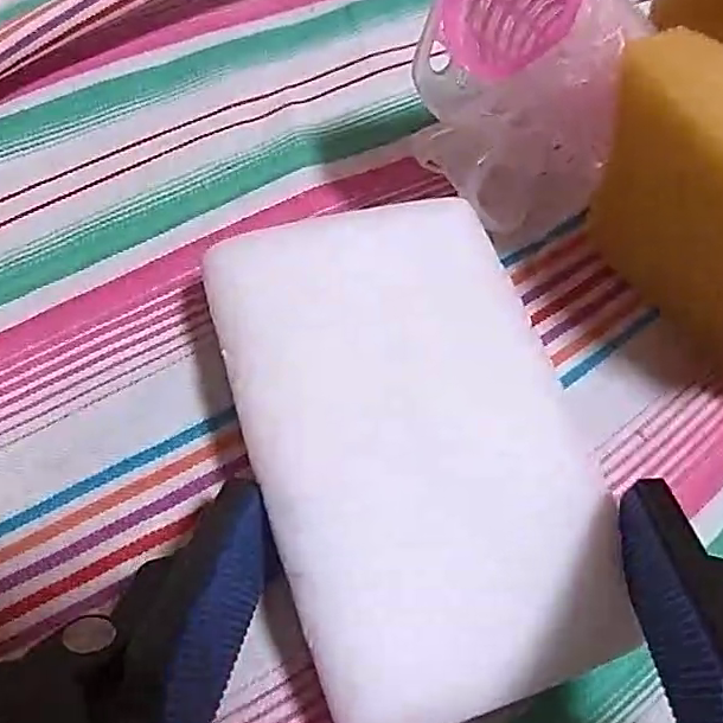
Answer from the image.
the white foam block at column 442, row 516 how wide
(Unit: centimeters) Format: JSON
Answer: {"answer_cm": 5.4}
Please tell me the depth of the white foam block at column 442, row 516 as seen from the camera. (Unit: centimeters) Format: JSON
Answer: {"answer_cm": 11.4}
